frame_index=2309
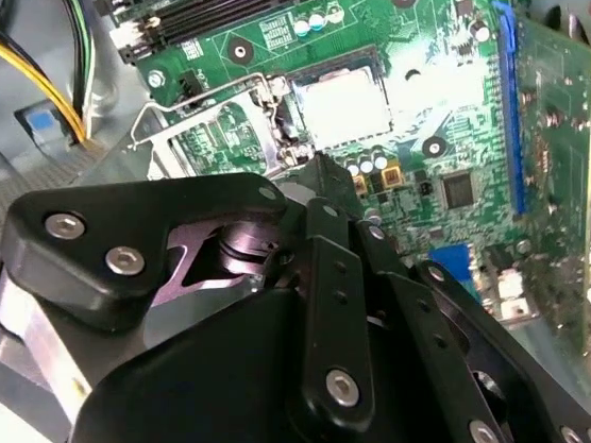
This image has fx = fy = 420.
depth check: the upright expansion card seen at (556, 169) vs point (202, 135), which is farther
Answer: point (202, 135)
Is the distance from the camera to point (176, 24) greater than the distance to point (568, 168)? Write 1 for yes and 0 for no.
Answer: 1
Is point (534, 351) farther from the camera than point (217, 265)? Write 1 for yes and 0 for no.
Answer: 1
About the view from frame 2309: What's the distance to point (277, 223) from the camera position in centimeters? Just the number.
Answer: 12
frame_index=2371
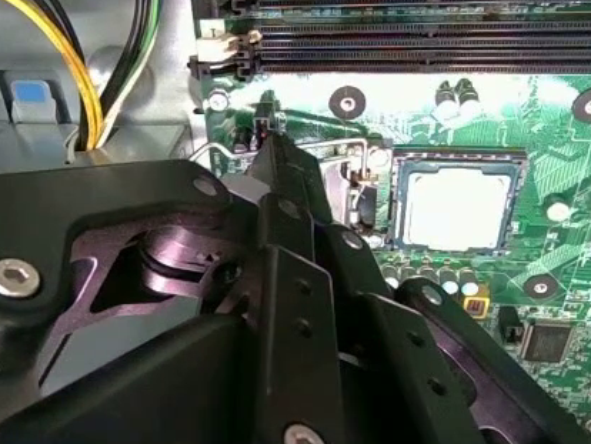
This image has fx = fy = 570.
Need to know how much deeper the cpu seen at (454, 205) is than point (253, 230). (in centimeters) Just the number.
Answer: 8
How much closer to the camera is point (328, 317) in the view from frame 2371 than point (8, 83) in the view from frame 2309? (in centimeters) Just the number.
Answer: 12
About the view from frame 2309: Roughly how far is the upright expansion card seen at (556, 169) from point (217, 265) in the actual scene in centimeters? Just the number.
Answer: 13
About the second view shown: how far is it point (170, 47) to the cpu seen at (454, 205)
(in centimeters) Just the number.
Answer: 11
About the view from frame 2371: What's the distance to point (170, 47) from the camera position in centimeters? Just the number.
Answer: 19
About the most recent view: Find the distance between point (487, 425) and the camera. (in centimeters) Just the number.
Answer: 11
